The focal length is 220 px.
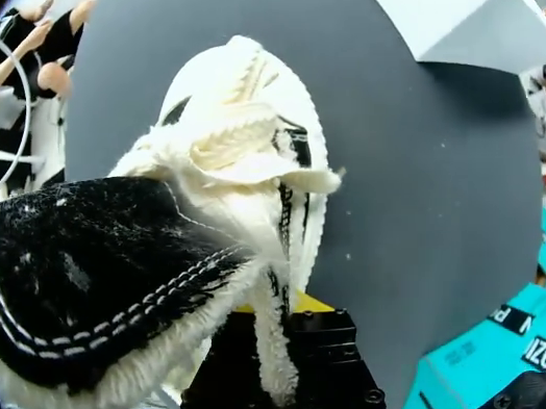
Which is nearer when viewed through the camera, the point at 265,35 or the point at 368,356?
the point at 265,35

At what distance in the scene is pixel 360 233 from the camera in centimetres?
16.4

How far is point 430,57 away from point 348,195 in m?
0.170

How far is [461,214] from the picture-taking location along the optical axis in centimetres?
15.8

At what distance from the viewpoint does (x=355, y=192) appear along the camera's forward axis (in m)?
0.161

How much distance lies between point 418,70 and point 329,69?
3.70 inches

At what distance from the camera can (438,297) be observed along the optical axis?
6.54 inches

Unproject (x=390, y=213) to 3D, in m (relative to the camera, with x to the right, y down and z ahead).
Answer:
(0.095, 0.007, 0.161)

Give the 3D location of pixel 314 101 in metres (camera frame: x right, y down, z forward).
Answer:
(0.031, -0.081, 0.157)

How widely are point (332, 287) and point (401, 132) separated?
14.3cm

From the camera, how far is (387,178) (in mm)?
159

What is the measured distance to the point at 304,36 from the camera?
0.498 feet

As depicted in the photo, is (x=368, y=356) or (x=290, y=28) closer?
(x=290, y=28)

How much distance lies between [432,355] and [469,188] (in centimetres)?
19.8

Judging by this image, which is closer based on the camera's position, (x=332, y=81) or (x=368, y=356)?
(x=332, y=81)

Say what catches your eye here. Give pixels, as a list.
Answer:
- shoe [213, 193]

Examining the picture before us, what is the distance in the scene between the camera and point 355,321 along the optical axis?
0.560 feet

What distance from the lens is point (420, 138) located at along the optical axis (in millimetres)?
155
